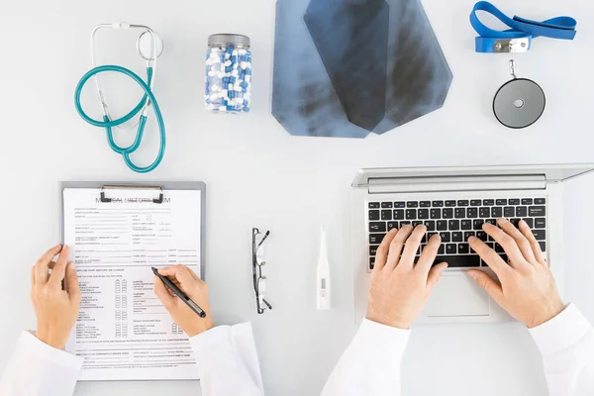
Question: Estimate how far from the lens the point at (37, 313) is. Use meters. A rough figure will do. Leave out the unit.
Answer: 1.39

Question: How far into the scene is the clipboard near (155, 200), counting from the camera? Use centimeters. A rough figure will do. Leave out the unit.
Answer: 141

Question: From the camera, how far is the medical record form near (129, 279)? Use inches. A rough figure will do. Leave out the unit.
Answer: 56

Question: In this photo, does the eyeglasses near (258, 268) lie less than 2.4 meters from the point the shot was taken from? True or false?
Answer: True.

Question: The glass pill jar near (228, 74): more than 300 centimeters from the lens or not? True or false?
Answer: False.

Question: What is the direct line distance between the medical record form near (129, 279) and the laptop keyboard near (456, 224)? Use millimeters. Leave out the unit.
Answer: 522

